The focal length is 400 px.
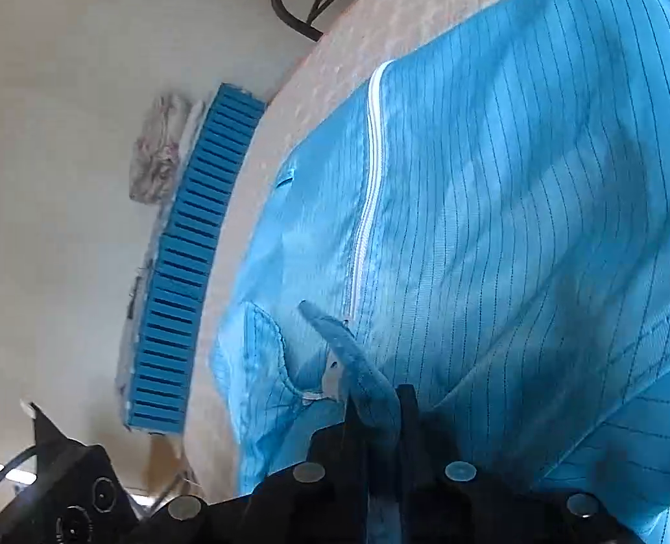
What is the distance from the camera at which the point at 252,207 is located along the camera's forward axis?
19.55 inches

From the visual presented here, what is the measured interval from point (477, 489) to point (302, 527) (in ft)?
0.117

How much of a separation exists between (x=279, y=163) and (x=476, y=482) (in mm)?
409

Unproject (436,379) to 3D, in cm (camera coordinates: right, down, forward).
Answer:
(3.6, 3.9, 13.7)

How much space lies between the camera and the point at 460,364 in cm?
13.1

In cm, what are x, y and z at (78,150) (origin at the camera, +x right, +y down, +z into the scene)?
(-180.9, -85.2, 227.0)

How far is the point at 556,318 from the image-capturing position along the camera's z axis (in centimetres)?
9.8

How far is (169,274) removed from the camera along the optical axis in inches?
71.13

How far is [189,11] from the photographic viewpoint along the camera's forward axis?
152.6 centimetres

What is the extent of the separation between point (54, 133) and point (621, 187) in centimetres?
303.1

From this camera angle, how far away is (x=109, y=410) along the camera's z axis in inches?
96.00

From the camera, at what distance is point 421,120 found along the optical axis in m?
0.183

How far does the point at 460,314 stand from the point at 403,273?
3.9cm

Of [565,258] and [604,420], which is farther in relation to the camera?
[565,258]

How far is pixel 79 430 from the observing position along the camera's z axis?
7.502 feet

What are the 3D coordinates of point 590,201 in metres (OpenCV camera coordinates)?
(0.079, -0.023, 0.104)

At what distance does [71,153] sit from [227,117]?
1.260m

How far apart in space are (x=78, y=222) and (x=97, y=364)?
3.258ft

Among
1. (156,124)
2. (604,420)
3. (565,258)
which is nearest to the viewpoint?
(604,420)

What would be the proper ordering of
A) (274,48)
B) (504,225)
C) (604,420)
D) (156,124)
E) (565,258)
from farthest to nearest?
(156,124), (274,48), (504,225), (565,258), (604,420)

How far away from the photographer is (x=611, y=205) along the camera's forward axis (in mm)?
96

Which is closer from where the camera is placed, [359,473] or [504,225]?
[359,473]

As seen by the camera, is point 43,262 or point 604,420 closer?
point 604,420
